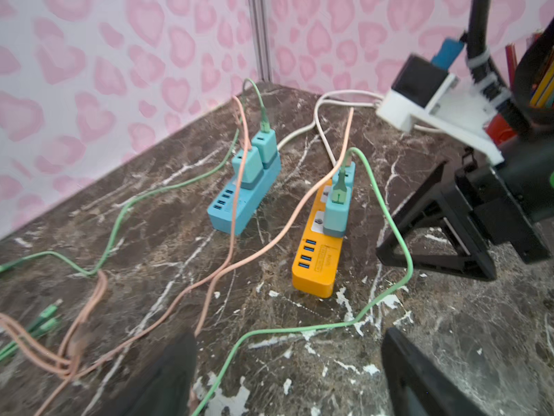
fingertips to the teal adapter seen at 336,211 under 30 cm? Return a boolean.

True

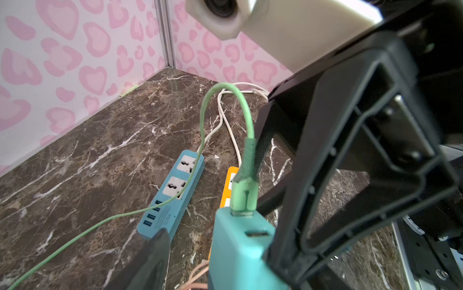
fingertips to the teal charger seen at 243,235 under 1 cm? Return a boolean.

False

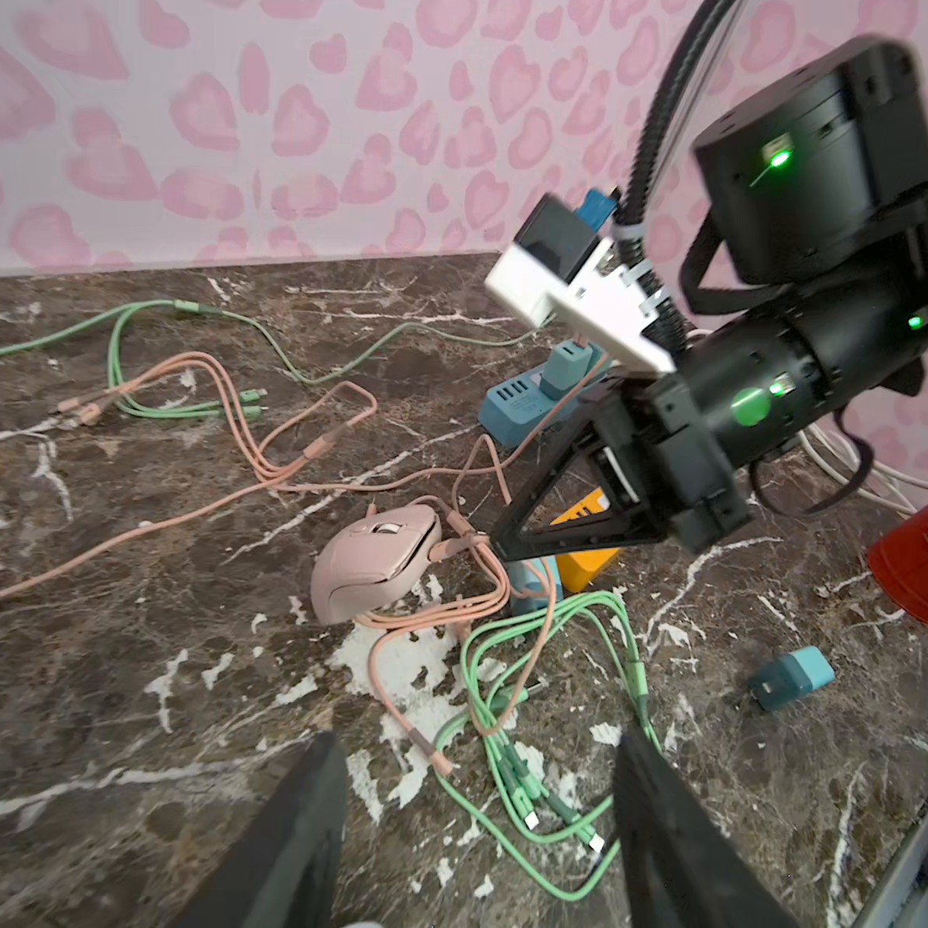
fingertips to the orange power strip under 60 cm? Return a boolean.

True

